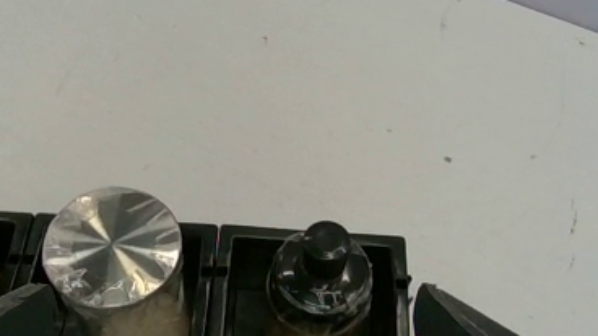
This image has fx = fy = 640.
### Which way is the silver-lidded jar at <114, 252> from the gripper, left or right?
left

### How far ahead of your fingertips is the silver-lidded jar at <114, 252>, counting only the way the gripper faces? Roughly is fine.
roughly 4 inches

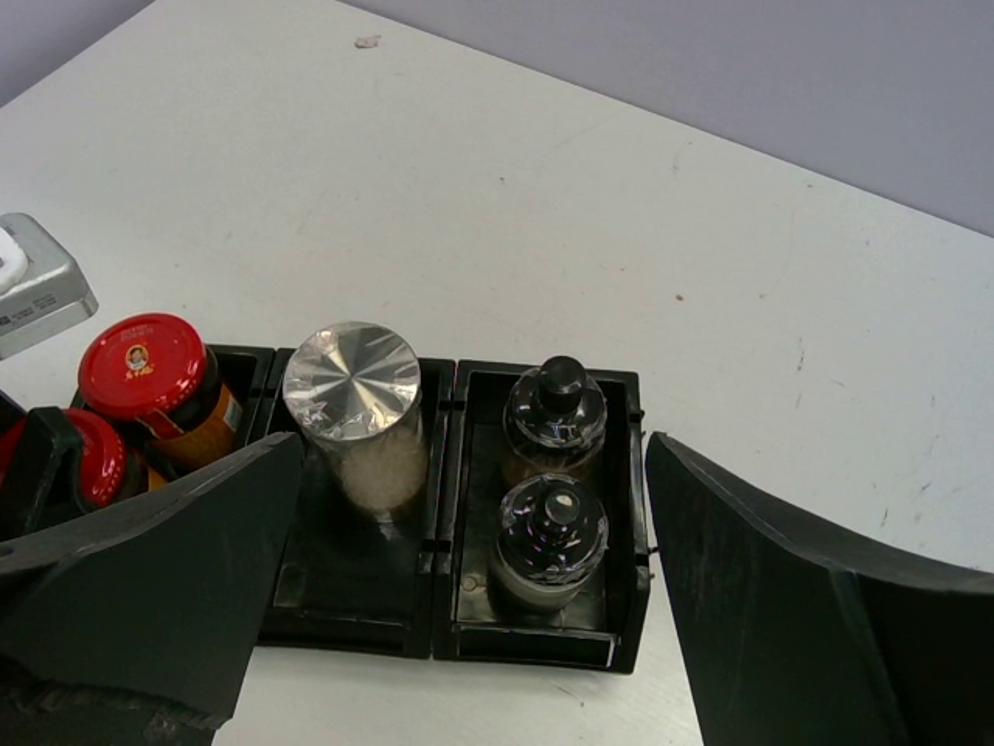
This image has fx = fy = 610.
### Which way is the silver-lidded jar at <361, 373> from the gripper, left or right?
left

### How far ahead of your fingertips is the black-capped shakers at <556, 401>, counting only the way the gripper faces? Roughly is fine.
roughly 5 inches

